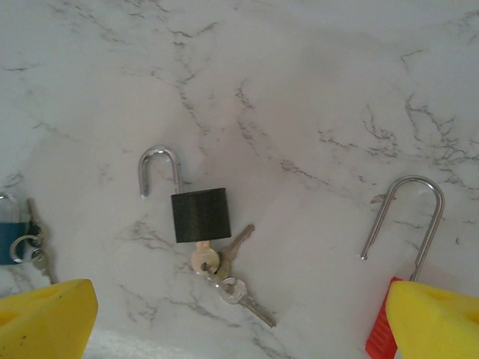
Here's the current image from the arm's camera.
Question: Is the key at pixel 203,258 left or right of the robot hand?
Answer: left

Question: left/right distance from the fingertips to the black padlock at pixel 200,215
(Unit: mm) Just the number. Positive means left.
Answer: +23

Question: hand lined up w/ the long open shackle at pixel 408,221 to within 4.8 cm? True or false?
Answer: false

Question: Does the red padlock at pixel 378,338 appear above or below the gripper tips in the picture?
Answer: below

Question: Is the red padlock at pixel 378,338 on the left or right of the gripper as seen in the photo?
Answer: right

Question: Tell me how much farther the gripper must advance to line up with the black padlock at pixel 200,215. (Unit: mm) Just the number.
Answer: 70

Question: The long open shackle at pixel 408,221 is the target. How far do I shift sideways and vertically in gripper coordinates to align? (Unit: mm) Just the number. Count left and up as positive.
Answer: (-98, -21)

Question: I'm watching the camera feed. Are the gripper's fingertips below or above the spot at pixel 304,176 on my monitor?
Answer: below

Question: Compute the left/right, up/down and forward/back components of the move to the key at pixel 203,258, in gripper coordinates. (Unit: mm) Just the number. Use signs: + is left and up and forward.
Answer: (+22, -38, +64)

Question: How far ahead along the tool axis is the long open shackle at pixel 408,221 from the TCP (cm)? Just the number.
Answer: 7.8

